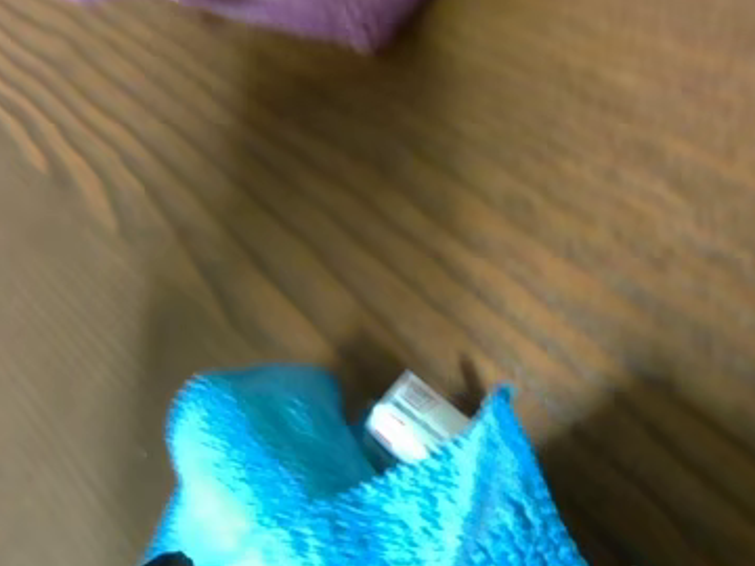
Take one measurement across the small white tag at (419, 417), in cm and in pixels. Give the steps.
Physical size: about 2.0 cm
Edges: (389, 452), (439, 395)
Size in the image = sqrt((439 - 389)^2 + (452 - 395)^2) = 76 px
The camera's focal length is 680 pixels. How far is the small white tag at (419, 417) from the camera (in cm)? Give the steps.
Distance from the camera = focal length * physical size / size in the image = 680 * 2.0 / 76 = 17.9 cm
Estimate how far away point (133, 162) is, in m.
0.269
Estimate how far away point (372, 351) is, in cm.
19.9
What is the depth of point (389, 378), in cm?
19.4
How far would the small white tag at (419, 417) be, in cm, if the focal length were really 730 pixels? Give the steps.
Distance from the camera = focal length * physical size / size in the image = 730 * 2.0 / 76 = 19.2 cm
